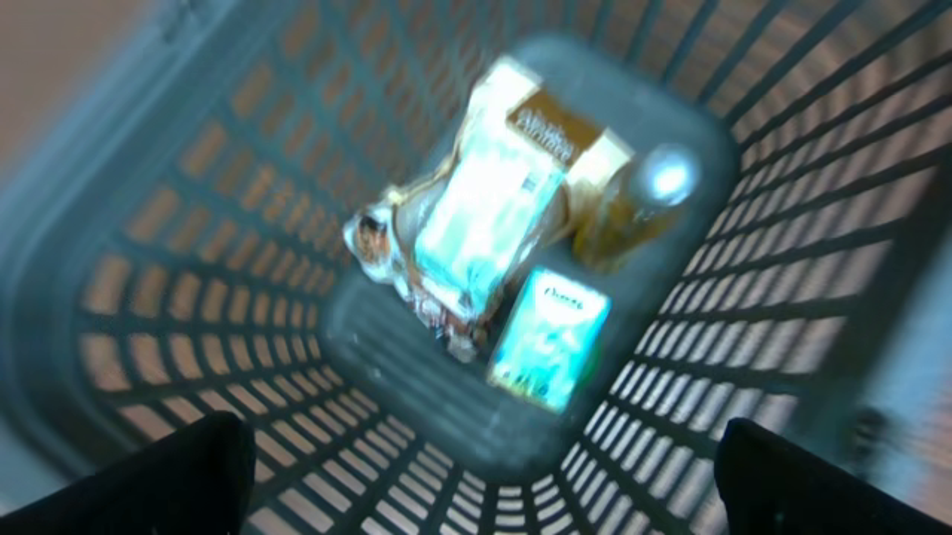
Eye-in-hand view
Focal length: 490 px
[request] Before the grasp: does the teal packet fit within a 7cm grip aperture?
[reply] yep
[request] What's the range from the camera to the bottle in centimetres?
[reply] 25.4
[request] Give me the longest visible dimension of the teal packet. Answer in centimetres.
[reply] 7.5
